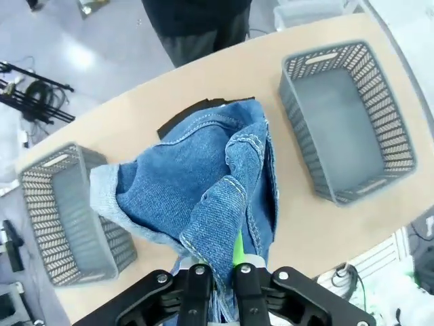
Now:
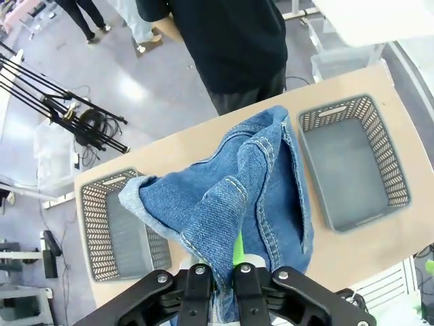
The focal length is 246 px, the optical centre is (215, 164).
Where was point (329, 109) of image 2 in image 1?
[318, 55]
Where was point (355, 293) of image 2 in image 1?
[347, 263]
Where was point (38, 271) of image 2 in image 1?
[4, 266]
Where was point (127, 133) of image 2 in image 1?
[74, 101]
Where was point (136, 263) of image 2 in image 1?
[96, 256]
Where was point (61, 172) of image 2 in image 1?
[11, 154]
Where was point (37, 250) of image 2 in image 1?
[0, 243]
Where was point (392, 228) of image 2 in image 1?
[389, 193]
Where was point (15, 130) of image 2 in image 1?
out of view
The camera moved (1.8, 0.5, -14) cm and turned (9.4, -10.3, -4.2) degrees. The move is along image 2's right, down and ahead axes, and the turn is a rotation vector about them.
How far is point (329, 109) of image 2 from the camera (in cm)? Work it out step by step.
Match in image 1: (318, 55)
Lens distortion: too large to triangulate
Estimated depth ~ 56.8 cm
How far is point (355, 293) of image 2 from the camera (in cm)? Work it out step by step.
Match in image 1: (347, 263)
Lens distortion: too large to triangulate
Estimated depth ~ 62.1 cm
